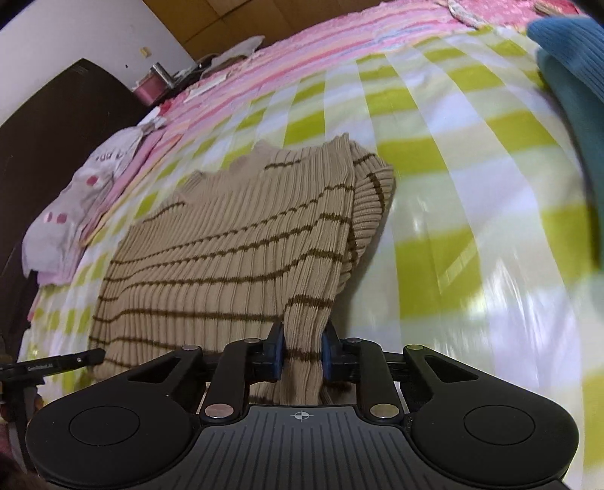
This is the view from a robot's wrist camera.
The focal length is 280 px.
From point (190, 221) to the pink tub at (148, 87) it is 61.1 in.
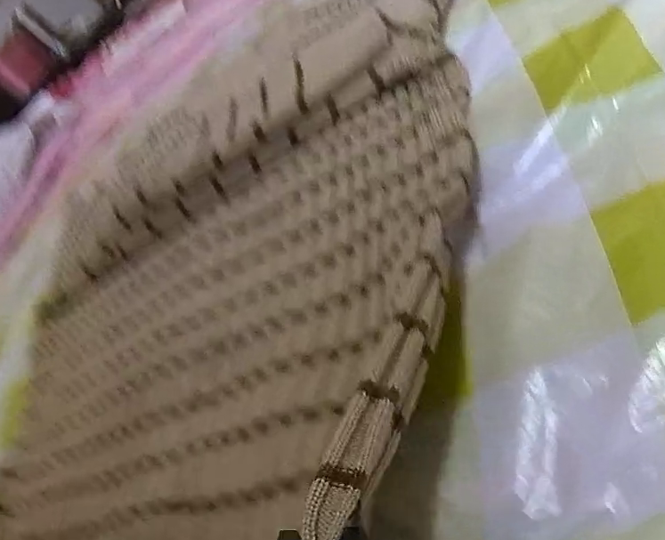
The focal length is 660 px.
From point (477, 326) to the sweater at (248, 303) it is 4.7 in.
